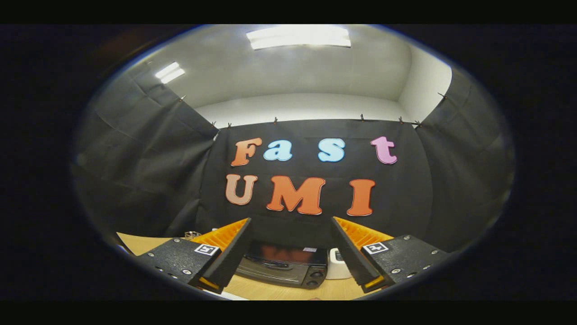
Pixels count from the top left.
In this picture, how far from the camera is the surface at column 350, row 241? approx. 8.7 centimeters
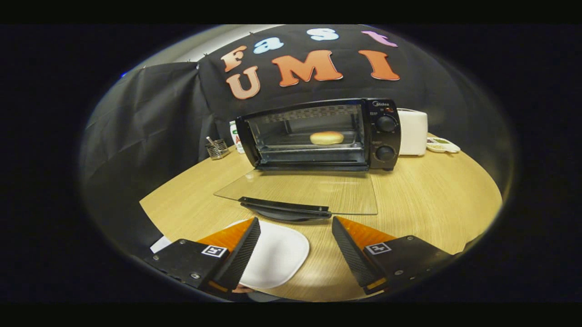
In this picture, how far from the camera is the black toaster oven at column 318, row 136? approx. 34.5 centimeters
